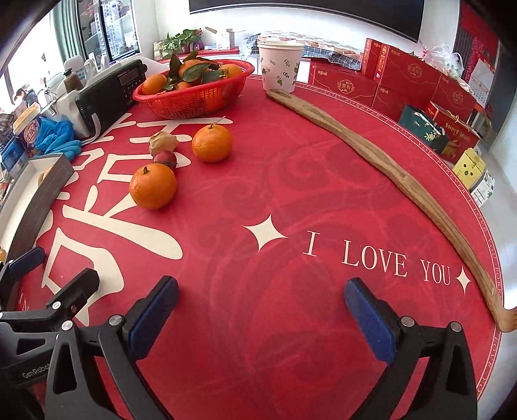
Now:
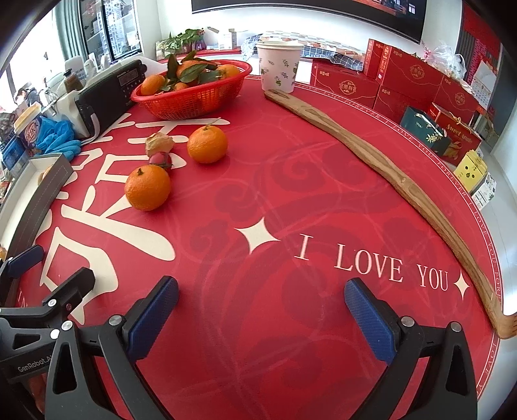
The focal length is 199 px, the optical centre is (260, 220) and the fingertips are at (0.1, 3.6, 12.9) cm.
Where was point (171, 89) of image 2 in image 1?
[173, 88]
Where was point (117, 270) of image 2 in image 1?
[122, 270]
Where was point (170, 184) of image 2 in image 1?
[175, 182]
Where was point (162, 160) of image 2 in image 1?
[167, 159]
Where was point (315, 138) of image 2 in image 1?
[318, 137]
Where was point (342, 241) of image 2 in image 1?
[348, 237]
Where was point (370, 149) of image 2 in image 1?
[372, 148]
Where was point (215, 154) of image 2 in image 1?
[221, 152]
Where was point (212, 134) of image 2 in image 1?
[217, 133]
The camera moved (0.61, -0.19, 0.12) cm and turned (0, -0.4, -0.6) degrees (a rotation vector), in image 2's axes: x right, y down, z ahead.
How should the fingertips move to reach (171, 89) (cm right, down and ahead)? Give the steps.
Match in image 1: (173, 88)
Lens distortion: too large to triangulate
Depth by eye ≈ 17.6 cm
Right of the camera ≈ -10.2 cm
Down from the camera ≈ -15.1 cm
Offset = (right, down, depth) - fingertips = (-10.2, -15.1, 17.6) - (0.1, 3.6, 12.9) = (-10.3, -18.7, 4.7) cm
Between the fingers? no
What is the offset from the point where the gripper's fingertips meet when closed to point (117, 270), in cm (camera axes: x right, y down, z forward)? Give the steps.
Match in image 1: (122, 270)
Lens distortion: too large to triangulate
Depth by eye ≈ 11.6 cm
Right of the camera ≈ -10.5 cm
Down from the camera ≈ 3.7 cm
Offset = (right, down, depth) - fingertips = (-10.5, 3.7, 11.6) - (0.1, 3.6, 12.9) = (-10.6, 0.1, -1.3) cm
Between the fingers? no
